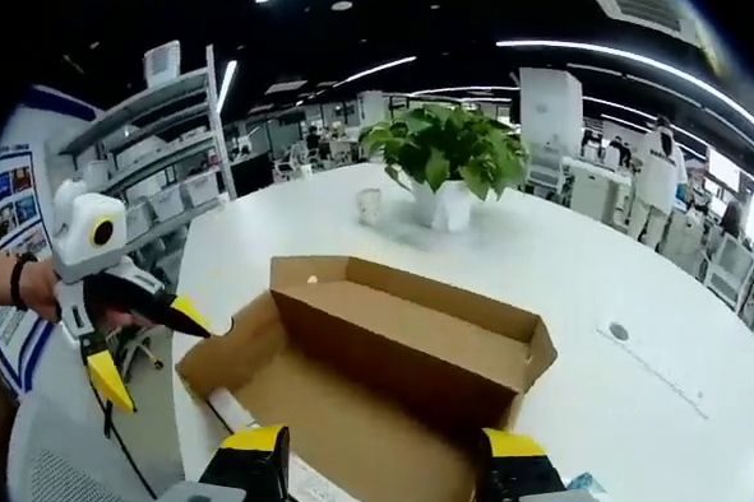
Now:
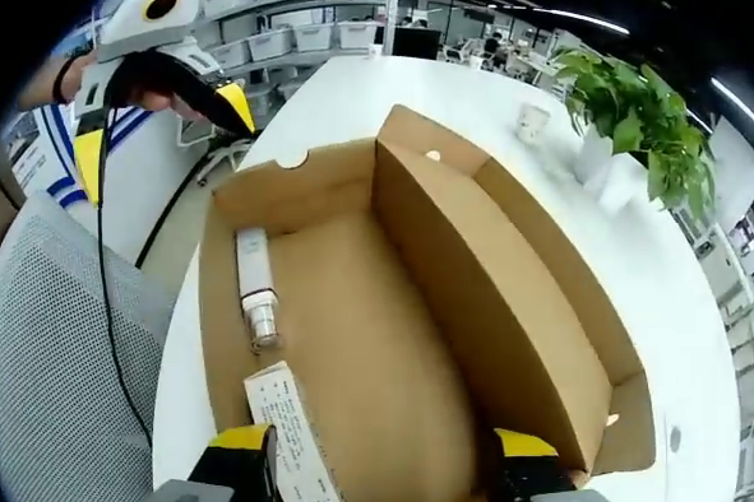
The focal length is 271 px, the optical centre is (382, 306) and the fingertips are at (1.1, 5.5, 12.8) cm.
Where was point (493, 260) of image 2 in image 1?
[388, 328]
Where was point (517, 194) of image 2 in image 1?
[382, 272]
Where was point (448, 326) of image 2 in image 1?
[385, 385]
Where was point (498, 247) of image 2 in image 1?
[387, 317]
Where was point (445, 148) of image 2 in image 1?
[318, 270]
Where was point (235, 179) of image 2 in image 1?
[191, 354]
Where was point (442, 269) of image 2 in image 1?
[357, 351]
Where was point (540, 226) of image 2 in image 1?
[408, 283]
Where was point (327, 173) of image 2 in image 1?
[250, 326]
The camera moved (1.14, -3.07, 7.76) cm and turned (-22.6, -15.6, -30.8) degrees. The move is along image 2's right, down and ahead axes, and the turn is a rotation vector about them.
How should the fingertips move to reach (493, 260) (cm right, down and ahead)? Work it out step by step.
Same point in image 1: (388, 328)
Lens distortion: too large to triangulate
Depth ≈ 15.7 cm
Right of the camera ≈ 6.9 cm
Down from the camera ≈ -2.9 cm
Offset = (right, down, depth) - fingertips = (6.9, -2.9, 15.7) - (1.1, 5.5, 12.8) = (5.8, -8.4, 2.9) cm
Between the fingers? no
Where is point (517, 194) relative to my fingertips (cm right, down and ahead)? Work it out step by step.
Same point in image 1: (382, 272)
Lens distortion: too large to triangulate
Depth ≈ 25.6 cm
Right of the camera ≈ 15.1 cm
Down from the camera ≈ -12.6 cm
Offset = (right, down, depth) - fingertips = (15.1, -12.6, 25.6) - (1.1, 5.5, 12.8) = (14.0, -18.1, 12.8) cm
Between the fingers? no
